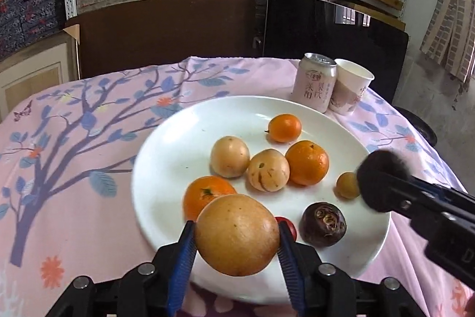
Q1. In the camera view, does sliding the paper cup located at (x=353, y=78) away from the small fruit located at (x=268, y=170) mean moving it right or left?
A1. Right

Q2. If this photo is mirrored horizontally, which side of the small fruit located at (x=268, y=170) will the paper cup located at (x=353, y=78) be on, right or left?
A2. Left

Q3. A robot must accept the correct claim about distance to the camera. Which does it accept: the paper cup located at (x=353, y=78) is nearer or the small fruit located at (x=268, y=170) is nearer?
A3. The small fruit is nearer

